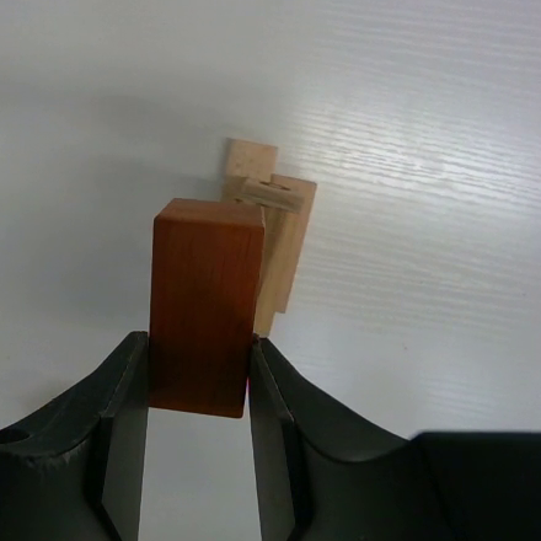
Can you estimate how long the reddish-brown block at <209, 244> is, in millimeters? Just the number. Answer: 63
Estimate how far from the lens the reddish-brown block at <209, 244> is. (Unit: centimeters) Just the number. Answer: 12.9
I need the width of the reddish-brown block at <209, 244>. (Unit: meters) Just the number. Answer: 0.029
